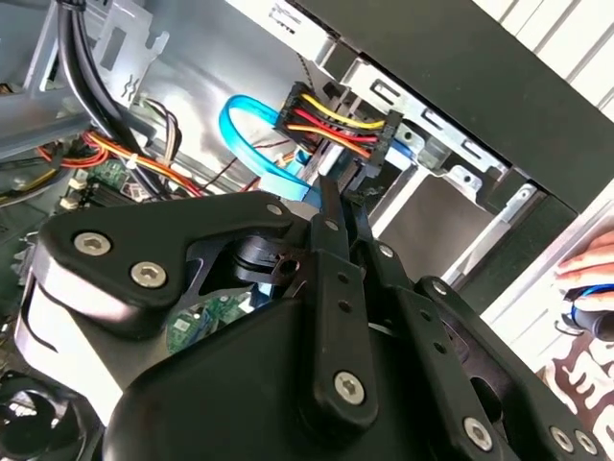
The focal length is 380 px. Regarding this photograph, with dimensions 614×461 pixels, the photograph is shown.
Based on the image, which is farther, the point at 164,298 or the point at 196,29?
the point at 196,29

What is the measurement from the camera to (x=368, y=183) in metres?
0.18

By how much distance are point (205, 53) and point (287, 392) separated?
0.29 m

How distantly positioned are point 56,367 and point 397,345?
0.240 feet

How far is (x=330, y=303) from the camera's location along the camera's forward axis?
8.1 centimetres

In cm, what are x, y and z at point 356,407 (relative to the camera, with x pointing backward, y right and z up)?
(-6.1, 0.8, -2.9)

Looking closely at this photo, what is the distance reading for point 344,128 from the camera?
0.15 metres

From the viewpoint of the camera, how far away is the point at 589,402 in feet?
1.89

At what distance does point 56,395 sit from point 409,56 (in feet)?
1.30

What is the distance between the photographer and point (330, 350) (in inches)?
2.71

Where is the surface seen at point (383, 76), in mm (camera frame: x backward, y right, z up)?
(-147, 30, 59)

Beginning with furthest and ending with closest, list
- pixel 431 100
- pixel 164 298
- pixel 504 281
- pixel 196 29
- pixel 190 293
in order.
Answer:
pixel 196 29
pixel 504 281
pixel 431 100
pixel 190 293
pixel 164 298

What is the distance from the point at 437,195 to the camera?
0.889ft

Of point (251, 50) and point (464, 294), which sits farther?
point (251, 50)

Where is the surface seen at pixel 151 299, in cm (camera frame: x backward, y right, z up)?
(-6.7, -2.7, -1.2)

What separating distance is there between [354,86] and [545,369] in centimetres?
71.2

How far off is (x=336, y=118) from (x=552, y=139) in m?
0.09

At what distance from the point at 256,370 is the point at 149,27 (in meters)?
0.24

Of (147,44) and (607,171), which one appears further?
(147,44)

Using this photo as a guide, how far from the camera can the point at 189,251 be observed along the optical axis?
0.283ft

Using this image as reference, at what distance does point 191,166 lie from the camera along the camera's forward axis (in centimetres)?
33.2

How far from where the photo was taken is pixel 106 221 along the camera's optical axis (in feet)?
0.26

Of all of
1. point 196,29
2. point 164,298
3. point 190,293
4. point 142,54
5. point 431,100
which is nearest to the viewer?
point 164,298
